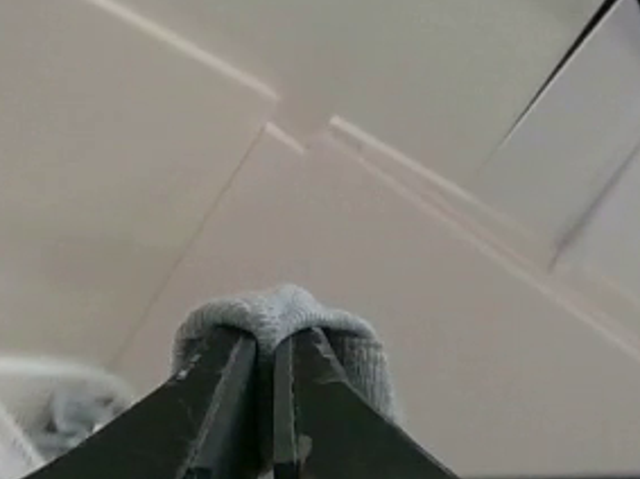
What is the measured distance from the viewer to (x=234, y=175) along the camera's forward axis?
1.15 metres

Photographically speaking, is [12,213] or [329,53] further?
[329,53]

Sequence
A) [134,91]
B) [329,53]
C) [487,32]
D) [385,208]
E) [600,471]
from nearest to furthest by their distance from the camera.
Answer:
[600,471]
[134,91]
[385,208]
[329,53]
[487,32]

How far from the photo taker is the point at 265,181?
1126 millimetres

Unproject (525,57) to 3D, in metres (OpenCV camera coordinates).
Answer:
(0.355, -0.315, 1.530)

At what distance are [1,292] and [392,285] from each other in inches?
17.53

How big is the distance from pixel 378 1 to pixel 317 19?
0.11 meters

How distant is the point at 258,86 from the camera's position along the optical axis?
1092 millimetres

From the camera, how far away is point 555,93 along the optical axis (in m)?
1.66

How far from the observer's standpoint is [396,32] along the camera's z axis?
1.23 meters

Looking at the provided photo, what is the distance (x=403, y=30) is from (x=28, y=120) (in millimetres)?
572

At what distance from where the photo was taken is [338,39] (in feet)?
3.78

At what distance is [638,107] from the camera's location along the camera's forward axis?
1.86 m

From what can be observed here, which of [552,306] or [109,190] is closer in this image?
[552,306]

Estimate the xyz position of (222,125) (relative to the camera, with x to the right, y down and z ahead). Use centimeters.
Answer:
(-12.0, -14.1, 108.6)

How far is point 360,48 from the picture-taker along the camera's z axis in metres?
1.19

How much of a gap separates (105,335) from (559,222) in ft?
3.67

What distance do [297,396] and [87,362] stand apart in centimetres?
112.7

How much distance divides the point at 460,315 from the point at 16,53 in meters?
0.53

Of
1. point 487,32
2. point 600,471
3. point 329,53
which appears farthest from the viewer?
point 487,32

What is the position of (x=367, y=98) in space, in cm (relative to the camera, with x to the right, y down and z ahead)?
(6.8, -20.4, 127.5)

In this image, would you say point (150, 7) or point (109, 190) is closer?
point (150, 7)

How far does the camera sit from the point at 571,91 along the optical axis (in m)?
1.69
